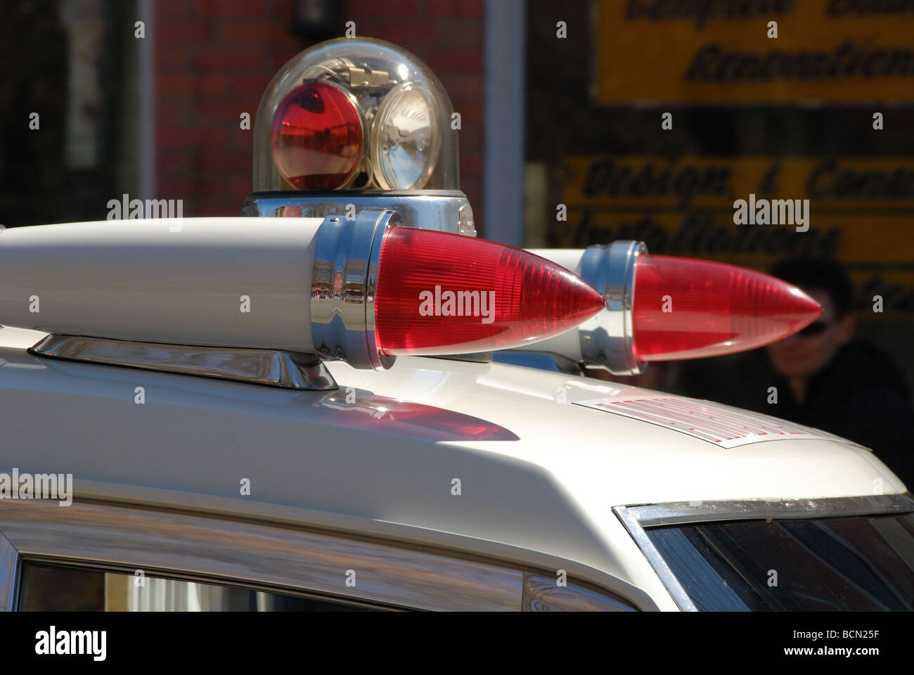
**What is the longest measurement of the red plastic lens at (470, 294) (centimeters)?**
About 18.4 centimeters.

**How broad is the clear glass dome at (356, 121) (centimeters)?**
It's about 21.1 centimeters across.

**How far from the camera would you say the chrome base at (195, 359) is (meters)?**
I'd estimate 1.302 meters.

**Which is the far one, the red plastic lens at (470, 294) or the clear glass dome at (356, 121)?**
The clear glass dome is further.

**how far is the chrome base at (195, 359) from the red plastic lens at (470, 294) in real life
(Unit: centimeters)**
They're about 24.0 centimeters apart.

